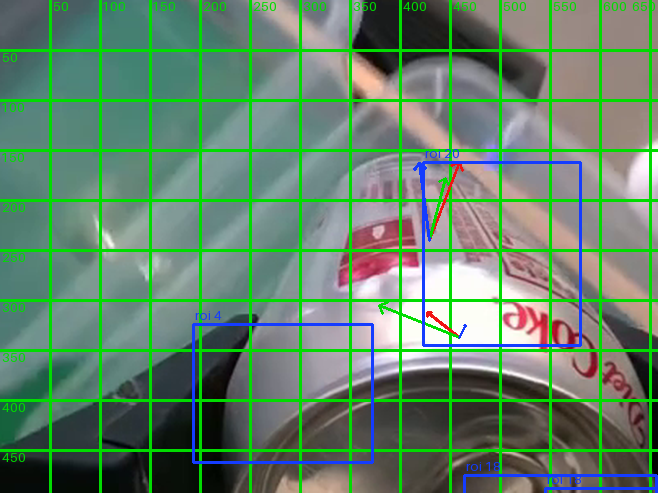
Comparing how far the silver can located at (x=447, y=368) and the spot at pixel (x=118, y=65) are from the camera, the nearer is the silver can located at (x=447, y=368).
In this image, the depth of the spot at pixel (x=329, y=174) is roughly 22.8 centimetres.
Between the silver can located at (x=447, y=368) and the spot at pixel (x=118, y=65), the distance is 45.4 centimetres.
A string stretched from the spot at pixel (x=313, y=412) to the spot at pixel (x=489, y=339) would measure 2.4 centimetres.
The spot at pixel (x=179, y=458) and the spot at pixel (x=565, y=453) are 5.1 centimetres apart.
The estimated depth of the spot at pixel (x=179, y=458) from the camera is 7.1 centimetres.
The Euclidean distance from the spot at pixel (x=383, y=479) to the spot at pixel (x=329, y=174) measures 16.9 centimetres.
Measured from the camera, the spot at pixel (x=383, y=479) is 7.1 centimetres away.
